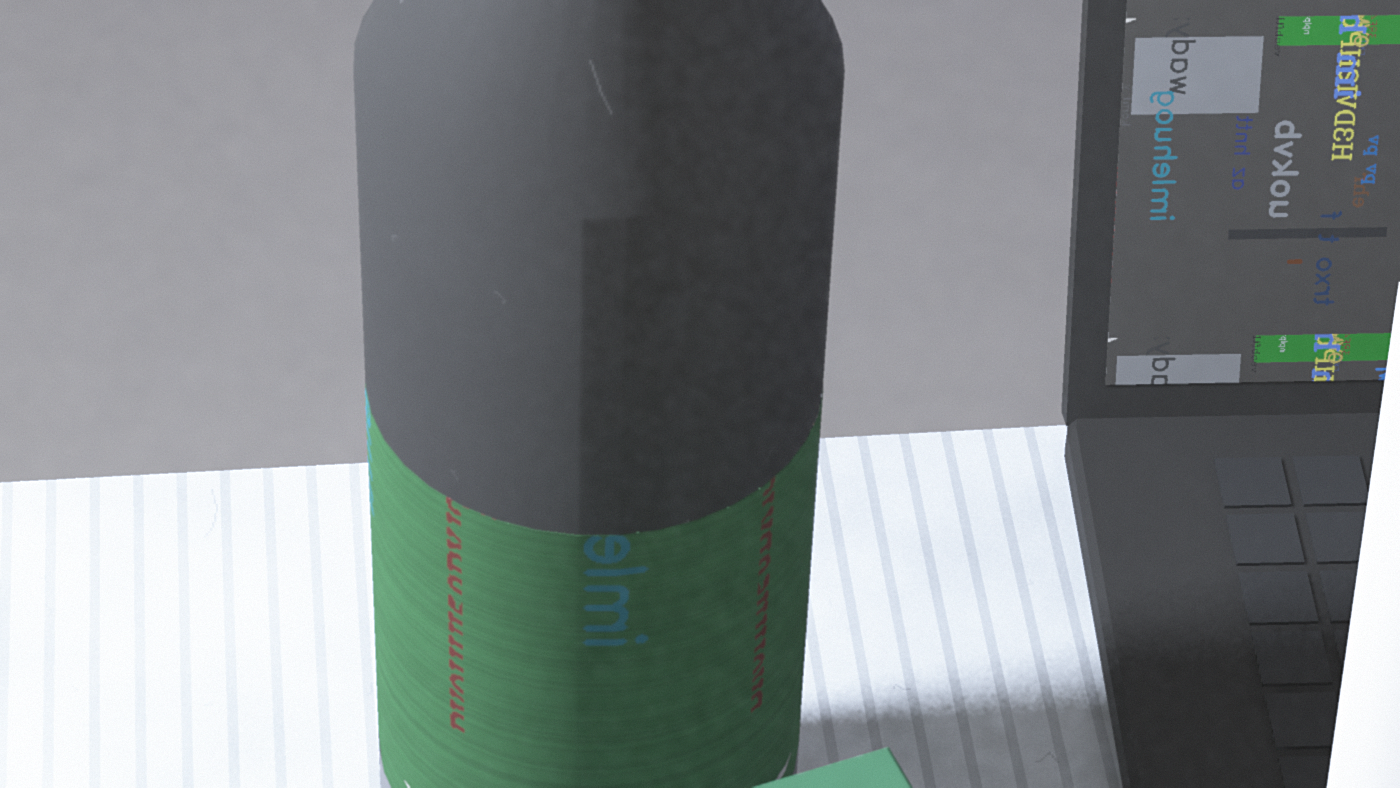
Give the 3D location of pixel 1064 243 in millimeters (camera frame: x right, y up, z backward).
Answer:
(194, 80, -2157)

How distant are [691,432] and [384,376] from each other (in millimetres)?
60

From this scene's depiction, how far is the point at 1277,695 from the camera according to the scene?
91.4cm

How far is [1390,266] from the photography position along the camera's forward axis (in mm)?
967

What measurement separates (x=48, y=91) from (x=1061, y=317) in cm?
57.2

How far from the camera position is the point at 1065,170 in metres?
2.201

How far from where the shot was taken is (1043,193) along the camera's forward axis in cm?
218.7

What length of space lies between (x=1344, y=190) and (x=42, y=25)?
1.417 meters

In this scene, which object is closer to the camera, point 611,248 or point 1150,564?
point 611,248

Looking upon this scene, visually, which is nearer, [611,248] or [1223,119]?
[611,248]

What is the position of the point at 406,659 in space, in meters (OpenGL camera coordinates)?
(-0.058, -0.052, -0.797)

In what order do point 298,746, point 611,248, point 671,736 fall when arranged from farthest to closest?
point 298,746 > point 671,736 > point 611,248

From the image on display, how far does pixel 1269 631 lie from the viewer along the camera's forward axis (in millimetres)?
930

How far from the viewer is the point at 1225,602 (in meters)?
0.936

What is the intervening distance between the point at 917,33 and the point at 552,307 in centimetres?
159.4

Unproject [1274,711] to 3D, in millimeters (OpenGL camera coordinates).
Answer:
(129, -71, -911)

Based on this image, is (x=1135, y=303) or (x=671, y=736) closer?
(x=671, y=736)

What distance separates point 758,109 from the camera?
70.0cm

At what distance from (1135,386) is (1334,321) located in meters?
0.050

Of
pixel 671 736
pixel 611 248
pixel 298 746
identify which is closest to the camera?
pixel 611 248

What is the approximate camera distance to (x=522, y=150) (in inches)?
27.25

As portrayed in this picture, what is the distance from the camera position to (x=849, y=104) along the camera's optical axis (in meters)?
2.237

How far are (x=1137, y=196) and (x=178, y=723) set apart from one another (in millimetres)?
255
